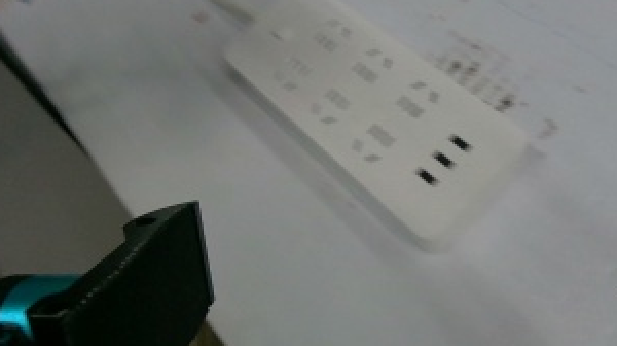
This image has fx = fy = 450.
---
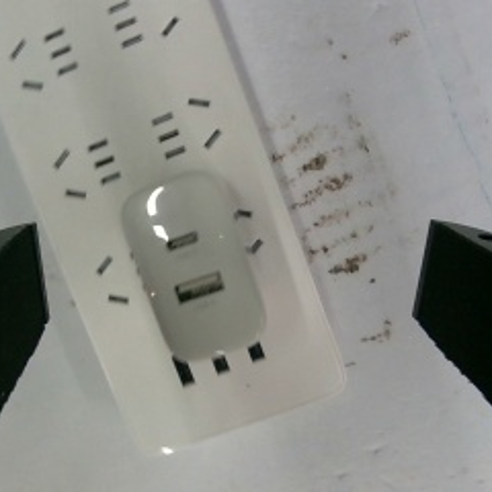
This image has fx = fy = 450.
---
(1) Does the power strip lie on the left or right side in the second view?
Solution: left
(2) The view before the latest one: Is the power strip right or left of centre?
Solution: right
